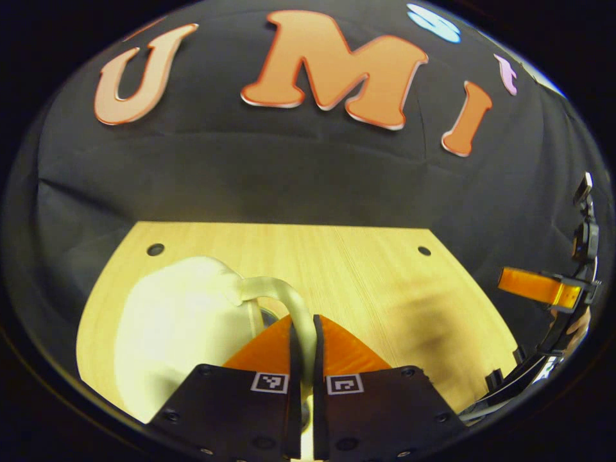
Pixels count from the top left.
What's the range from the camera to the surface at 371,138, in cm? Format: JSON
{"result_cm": 45.5}
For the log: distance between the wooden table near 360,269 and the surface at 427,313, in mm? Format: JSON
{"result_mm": 244}
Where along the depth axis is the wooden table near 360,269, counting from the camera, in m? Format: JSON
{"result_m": 0.564}
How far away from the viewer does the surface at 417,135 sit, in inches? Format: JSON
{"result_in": 17.9}
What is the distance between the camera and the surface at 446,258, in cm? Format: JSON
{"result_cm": 65.9}
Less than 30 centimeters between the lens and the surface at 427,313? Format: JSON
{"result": false}
